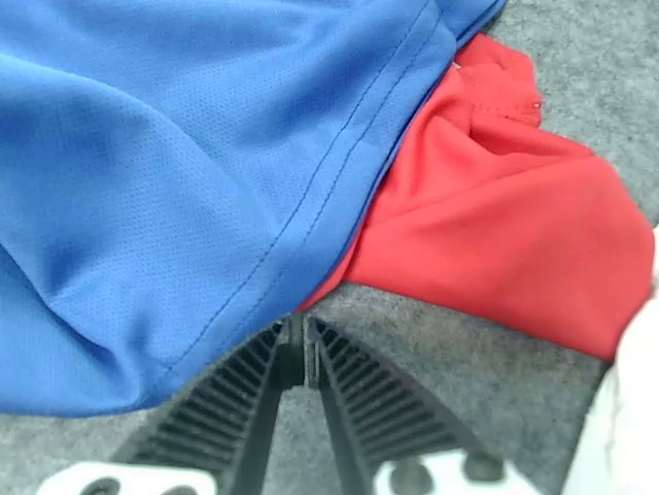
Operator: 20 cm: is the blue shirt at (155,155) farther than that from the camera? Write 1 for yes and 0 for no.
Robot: 0
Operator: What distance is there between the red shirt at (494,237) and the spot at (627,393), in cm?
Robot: 6.0 cm
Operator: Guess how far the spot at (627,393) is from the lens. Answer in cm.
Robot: 13.7 cm
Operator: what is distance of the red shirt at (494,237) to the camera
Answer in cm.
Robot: 13.8 cm
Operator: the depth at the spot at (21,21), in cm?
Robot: 13.3 cm
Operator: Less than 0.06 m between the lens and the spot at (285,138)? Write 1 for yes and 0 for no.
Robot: 0
